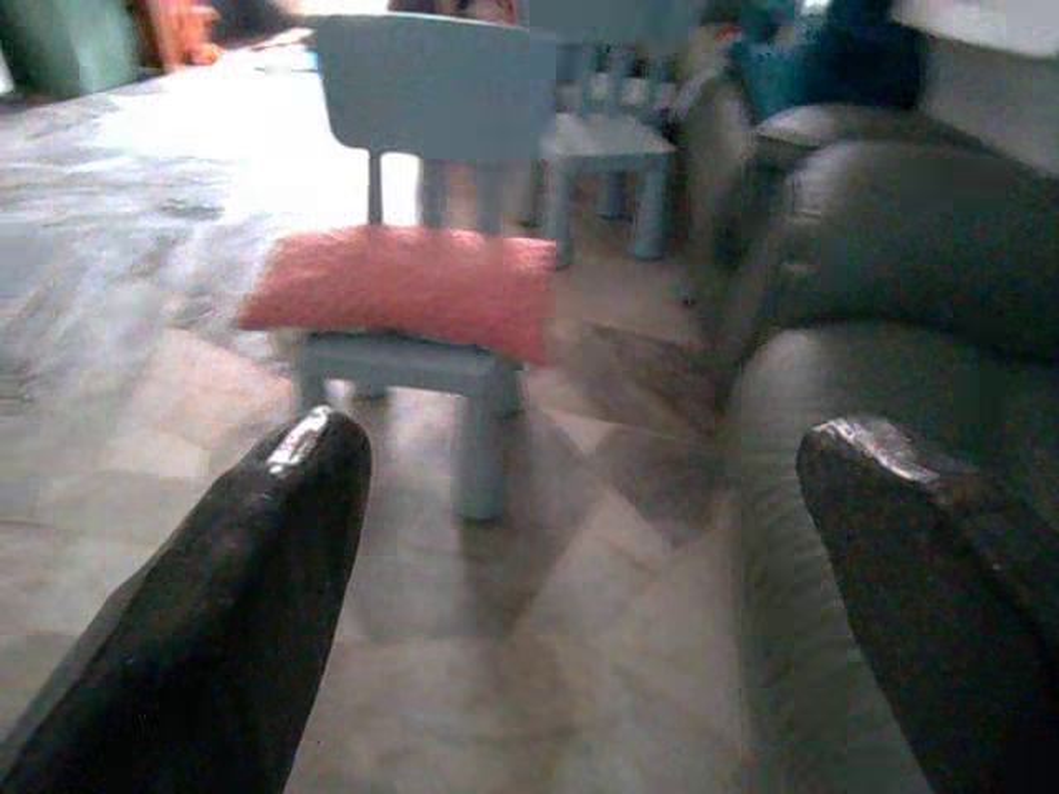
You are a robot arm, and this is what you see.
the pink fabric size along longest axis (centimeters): 42.5
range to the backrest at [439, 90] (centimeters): 101.0
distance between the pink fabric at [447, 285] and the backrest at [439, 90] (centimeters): 30.7
